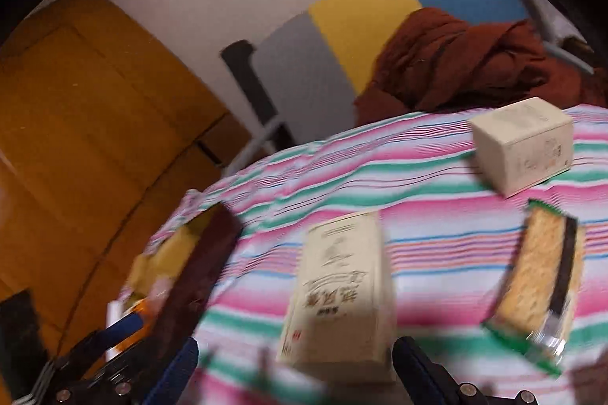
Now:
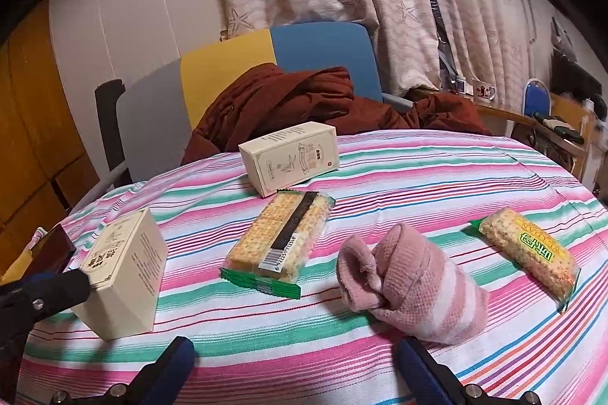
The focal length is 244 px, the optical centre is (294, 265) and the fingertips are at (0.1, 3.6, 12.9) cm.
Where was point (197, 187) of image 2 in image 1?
[405, 162]
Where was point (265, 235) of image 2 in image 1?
[538, 286]
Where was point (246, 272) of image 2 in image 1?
[516, 336]
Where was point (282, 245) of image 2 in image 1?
[558, 308]
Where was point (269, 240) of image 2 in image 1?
[544, 296]
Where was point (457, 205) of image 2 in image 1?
out of view
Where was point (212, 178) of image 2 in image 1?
[422, 152]
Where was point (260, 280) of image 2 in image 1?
[530, 350]
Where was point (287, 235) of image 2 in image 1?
[562, 291]
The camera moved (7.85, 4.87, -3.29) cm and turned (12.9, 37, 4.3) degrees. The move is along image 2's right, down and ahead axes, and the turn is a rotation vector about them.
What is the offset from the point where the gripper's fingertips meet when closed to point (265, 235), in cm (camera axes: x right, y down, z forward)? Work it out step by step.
Match in image 1: (538, 286)
Lens distortion: significant, but it mostly cancels in the depth
Corrected for the turn = (538, 286) rotated by (-12.9, -37, -4.3) degrees = (334, 321)
Shift in y = 321 - 235 = 86 px
Pixels from centre = 321 - 265 = 56 px
Depth = (focal length · move down - pixels from centre · move ahead) / shift = (244 · 4.87 - 56 · (-3.29)) / 86 = (1188.28 - (-184.24)) / 86 = 1372.52 / 86 = 16.0 cm
Right of the camera = (x - centre x) · depth / focal length = (265 - 294) · 16.0 / 244 = -1.9 cm
Down from the camera = (y - centre y) · depth / focal length = (235 - 265) · 16.0 / 244 = -2.0 cm
From the fingertips = (right, down, depth) - fingertips = (-1.9, -2.0, 16.0) - (0.1, 3.6, 12.9) = (-2.0, -5.6, 3.1) cm
Between the fingers? no
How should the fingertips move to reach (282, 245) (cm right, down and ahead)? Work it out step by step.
Match in image 1: (558, 308)
Lens distortion: significant, but it mostly cancels in the depth
Corrected for the turn = (558, 308) rotated by (-12.9, -37, -4.3) degrees = (346, 335)
Shift in y = 335 - 245 = 90 px
Pixels from centre = 335 - 265 = 70 px
Depth = (focal length · move down - pixels from centre · move ahead) / shift = (244 · 4.87 - 70 · (-3.29)) / 90 = (1188.28 - (-230.3)) / 90 = 1418.58 / 90 = 15.8 cm
Right of the camera = (x - centre x) · depth / focal length = (282 - 294) · 15.8 / 244 = -0.8 cm
Down from the camera = (y - centre y) · depth / focal length = (245 - 265) · 15.8 / 244 = -1.3 cm
From the fingertips = (right, down, depth) - fingertips = (-0.8, -1.3, 15.8) - (0.1, 3.6, 12.9) = (-0.9, -4.9, 2.9) cm
Between the fingers? no
